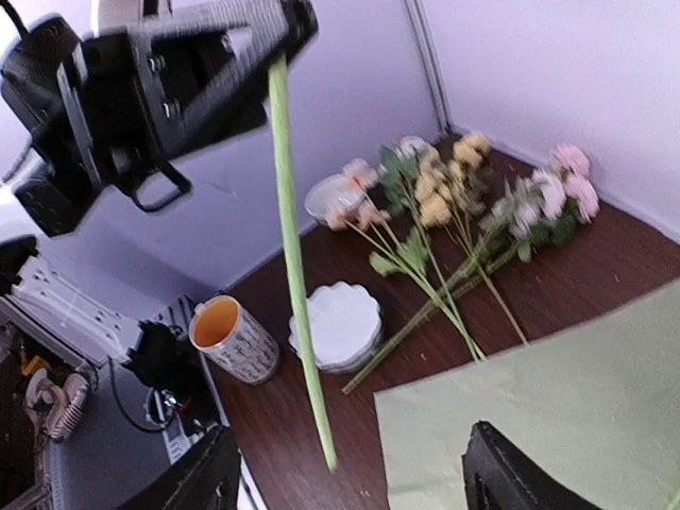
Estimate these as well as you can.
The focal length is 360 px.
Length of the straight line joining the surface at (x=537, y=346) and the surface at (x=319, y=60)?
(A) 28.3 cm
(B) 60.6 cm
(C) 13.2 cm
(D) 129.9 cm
B
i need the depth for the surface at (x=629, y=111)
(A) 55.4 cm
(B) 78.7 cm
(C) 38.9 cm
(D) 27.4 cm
C
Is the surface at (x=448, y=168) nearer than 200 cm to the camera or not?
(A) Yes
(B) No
A
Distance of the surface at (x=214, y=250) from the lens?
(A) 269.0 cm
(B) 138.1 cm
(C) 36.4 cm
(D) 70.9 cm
D
